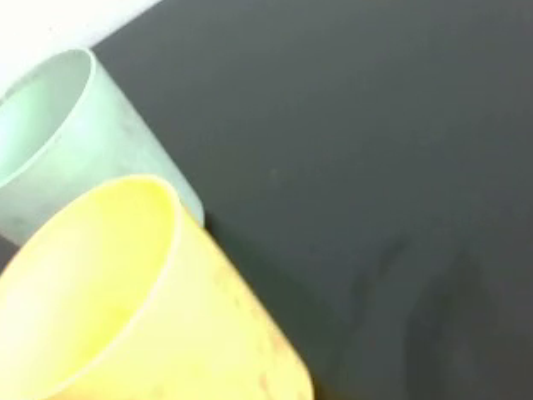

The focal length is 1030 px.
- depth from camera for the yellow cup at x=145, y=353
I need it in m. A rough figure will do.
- 0.26 m
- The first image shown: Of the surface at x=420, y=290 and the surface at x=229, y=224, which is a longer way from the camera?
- The surface at x=229, y=224
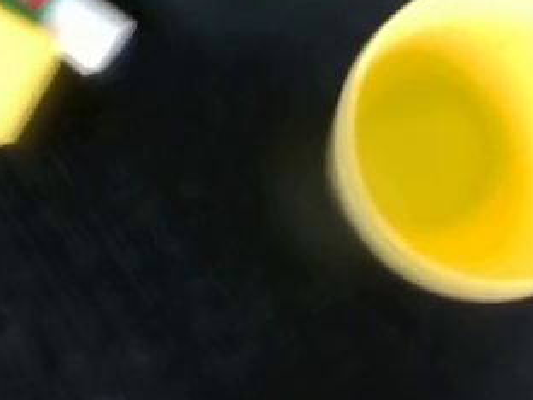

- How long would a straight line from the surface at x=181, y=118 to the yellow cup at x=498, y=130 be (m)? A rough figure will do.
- 0.10 m
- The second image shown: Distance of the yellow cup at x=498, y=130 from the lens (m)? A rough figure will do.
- 0.35 m
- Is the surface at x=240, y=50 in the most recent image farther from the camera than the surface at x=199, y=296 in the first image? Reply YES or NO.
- YES
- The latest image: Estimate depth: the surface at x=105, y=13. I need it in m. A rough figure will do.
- 0.33 m
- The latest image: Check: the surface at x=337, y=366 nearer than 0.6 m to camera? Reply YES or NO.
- YES
